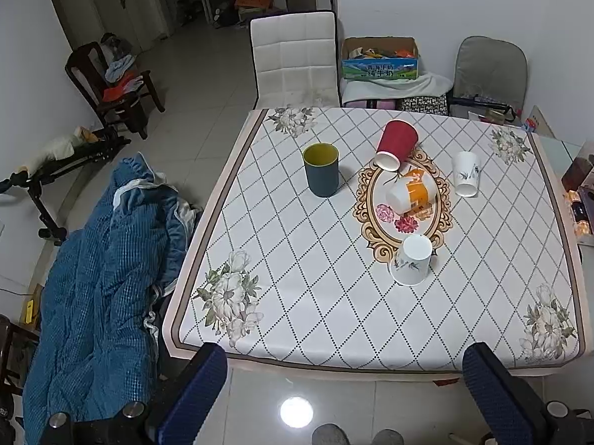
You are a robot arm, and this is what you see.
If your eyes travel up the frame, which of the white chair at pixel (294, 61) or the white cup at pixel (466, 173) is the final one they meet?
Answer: the white chair
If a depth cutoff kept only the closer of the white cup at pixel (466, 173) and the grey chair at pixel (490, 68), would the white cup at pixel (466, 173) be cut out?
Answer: no
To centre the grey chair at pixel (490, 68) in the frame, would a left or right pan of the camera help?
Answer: right
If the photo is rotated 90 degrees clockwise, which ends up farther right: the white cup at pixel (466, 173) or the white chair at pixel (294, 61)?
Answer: the white chair
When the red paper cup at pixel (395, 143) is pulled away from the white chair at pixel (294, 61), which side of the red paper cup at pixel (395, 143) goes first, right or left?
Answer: right
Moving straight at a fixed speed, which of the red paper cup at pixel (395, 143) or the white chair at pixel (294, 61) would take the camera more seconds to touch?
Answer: the white chair
